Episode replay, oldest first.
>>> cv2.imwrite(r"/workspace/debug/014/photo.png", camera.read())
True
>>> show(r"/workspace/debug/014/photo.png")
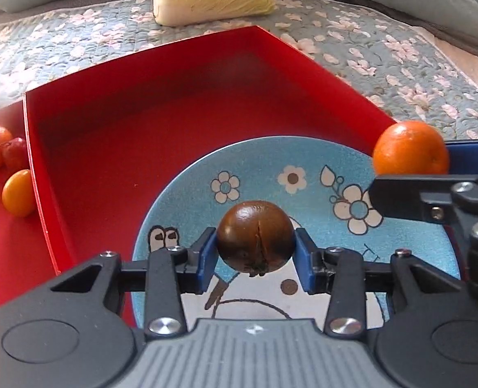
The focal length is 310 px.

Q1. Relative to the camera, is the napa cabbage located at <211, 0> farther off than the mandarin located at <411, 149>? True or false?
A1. true

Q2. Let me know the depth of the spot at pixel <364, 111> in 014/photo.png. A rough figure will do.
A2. approx. 22 cm

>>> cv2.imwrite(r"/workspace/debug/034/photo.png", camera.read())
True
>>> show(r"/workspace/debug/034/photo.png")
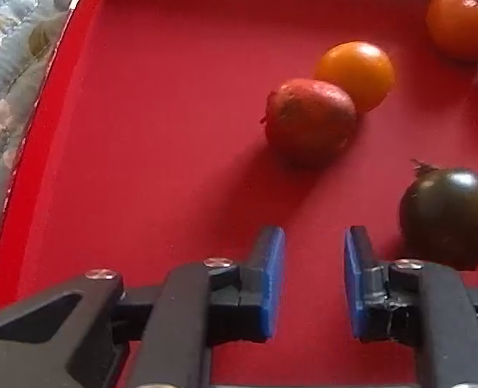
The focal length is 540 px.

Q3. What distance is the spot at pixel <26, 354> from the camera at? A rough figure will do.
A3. approx. 7 cm

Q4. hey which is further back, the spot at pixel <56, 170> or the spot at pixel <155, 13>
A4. the spot at pixel <155, 13>

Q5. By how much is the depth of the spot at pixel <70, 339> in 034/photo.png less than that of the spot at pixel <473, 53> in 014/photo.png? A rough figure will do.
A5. 43 cm

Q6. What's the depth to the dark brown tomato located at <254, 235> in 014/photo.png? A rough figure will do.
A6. approx. 13 cm

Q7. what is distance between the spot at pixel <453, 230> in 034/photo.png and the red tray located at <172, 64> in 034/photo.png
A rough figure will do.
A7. approx. 14 cm

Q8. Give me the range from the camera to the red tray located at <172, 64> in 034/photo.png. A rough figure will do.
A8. approx. 23 cm

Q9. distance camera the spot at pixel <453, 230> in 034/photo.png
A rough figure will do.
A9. approx. 17 cm

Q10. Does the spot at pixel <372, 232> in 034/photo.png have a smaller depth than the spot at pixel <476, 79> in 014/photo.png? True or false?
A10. true

